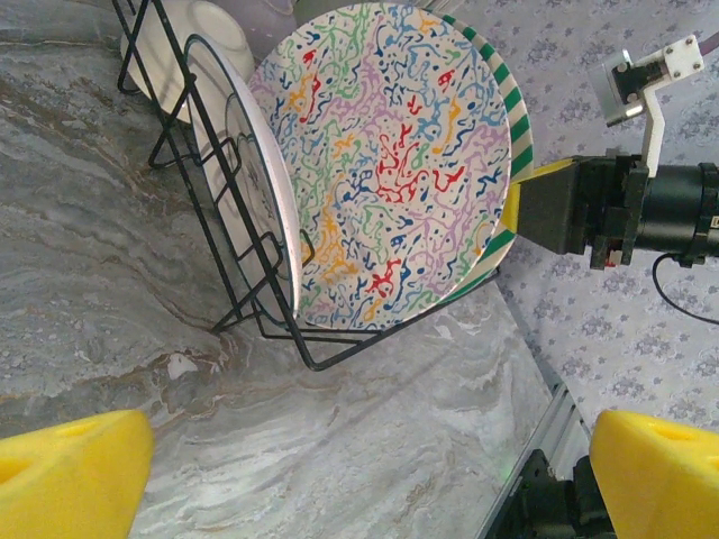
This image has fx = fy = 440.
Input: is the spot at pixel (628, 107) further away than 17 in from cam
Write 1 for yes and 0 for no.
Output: 0
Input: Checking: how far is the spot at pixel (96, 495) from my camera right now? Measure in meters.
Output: 0.076 m
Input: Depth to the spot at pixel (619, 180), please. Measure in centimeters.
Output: 27.3 cm
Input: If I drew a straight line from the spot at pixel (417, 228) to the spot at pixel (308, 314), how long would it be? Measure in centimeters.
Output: 11.6 cm
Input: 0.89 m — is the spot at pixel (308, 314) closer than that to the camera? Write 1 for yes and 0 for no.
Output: 1
